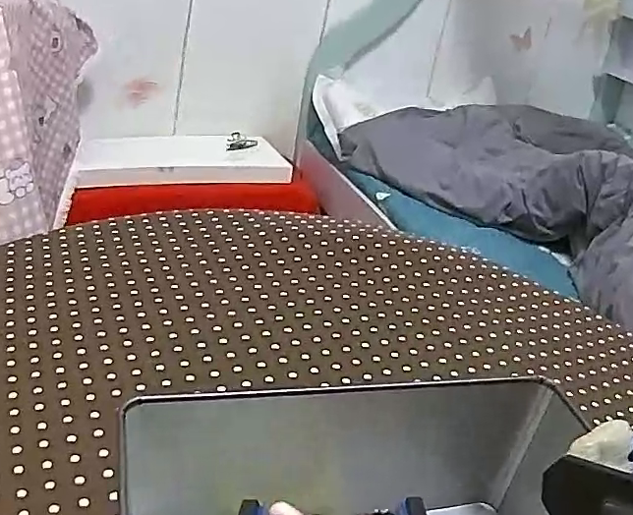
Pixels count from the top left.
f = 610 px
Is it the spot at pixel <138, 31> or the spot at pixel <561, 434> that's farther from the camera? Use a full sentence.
In this photo, of the spot at pixel <138, 31> and the spot at pixel <561, 434>, the more distant one is the spot at pixel <138, 31>.

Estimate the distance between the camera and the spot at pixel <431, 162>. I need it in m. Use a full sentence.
The camera sees the spot at pixel <431, 162> at a depth of 1.43 metres.

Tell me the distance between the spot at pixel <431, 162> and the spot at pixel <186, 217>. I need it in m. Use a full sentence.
Taking depth into account, the spot at pixel <431, 162> and the spot at pixel <186, 217> are 1.08 metres apart.

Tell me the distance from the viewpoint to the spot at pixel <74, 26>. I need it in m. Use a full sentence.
The camera is separated from the spot at pixel <74, 26> by 1.31 metres.

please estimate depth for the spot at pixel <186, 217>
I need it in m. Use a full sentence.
The spot at pixel <186, 217> appears at a camera distance of 0.43 metres.

